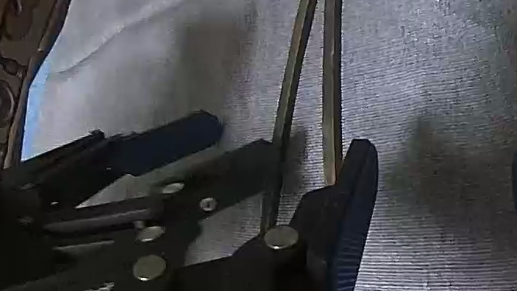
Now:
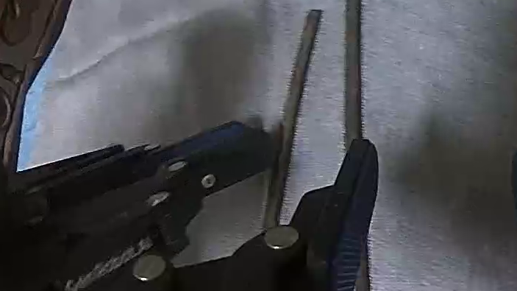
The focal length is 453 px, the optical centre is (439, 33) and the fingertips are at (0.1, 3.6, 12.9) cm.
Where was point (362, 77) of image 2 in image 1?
[341, 40]
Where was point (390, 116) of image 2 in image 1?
[367, 77]
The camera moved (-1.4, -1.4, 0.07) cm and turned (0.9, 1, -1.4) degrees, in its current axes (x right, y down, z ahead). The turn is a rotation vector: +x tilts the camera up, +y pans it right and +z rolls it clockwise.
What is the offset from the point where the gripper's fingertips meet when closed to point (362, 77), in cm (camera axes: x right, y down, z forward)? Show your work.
In image 1: (341, 40)
Lens distortion: small
Without the rotation = (341, 40) rotated by (-0.9, -1, 1.4) degrees = (332, 45)
Shift in y = 45 − 77 = -32 px
Pixels from centre = 45 − 33 = 12 px
Depth = (focal length × move down − pixels from centre × move ahead) / shift = (453 × (-1.4) − 12 × 0.07) / (-32) = (-634.2 − 0.84) / (-32) = -635.04 / (-32) = 19.8 cm
Right of the camera = (x − centre x) × depth / focal length = (362 − 439) × 19.8 / 453 = -3.4 cm
Down from the camera = (y − centre y) × depth / focal length = (77 − 33) × 19.8 / 453 = 1.9 cm
Offset = (right, down, depth) − fingertips = (-3.4, 1.9, 19.8) − (0.1, 3.6, 12.9) = (-3.5, -1.7, 6.9) cm
Is that point where the fingertips would close? no
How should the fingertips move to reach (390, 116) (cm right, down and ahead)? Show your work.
In image 1: (367, 77)
Lens distortion: small
Without the rotation = (367, 77) rotated by (-0.9, -1, 1.4) degrees = (358, 82)
Shift in y = 82 − 116 = -34 px
Pixels from centre = 82 − 33 = 49 px
Depth = (focal length × move down − pixels from centre × move ahead) / shift = (453 × (-1.4) − 49 × 0.07) / (-34) = (-634.2 − 3.43) / (-34) = -637.63 / (-34) = 18.8 cm
Right of the camera = (x − centre x) × depth / focal length = (390 − 439) × 18.8 / 453 = -2.0 cm
Down from the camera = (y − centre y) × depth / focal length = (116 − 33) × 18.8 / 453 = 3.4 cm
Offset = (right, down, depth) − fingertips = (-2.0, 3.4, 18.8) − (0.1, 3.6, 12.9) = (-2.1, -0.2, 5.9) cm
Is that point where the fingertips would close? no
